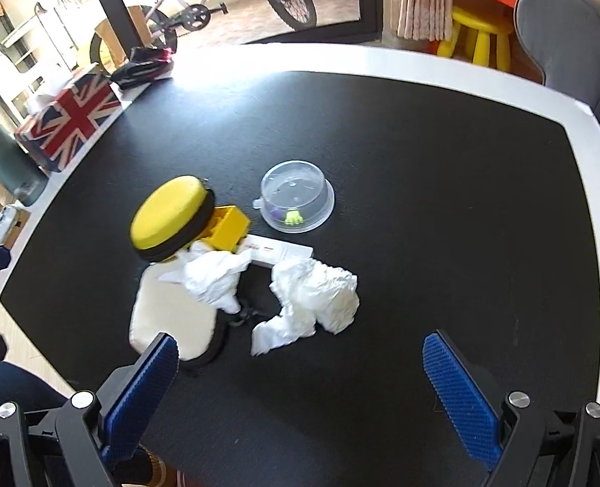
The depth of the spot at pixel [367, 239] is 22.5 cm.
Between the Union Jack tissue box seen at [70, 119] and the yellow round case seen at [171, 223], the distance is 35.6 cm.
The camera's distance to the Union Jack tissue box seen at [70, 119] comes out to 35.2 cm.
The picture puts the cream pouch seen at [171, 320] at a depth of 19.8 cm.
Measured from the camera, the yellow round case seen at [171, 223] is 20.1 cm away.
